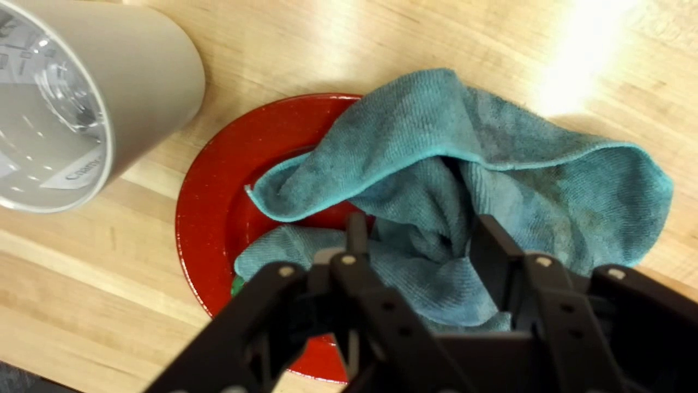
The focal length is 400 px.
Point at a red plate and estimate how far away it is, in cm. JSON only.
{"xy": [205, 190], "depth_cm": 29.5}
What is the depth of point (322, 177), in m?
0.25
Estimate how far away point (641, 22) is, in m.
0.23
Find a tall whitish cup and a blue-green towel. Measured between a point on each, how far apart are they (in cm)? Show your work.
Tall whitish cup: pixel (158, 71), depth ≈ 21.3 cm
Blue-green towel: pixel (403, 125), depth ≈ 20.3 cm
Offset in the image plane ≈ 13.2 cm
Depth offset = 21.3 − 20.3 = 1.0 cm
Straight-line distance = √(offset in the image plane² + depth offset²) = √(13.2² + 1.0²) = 13.2 cm
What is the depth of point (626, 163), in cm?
23.5
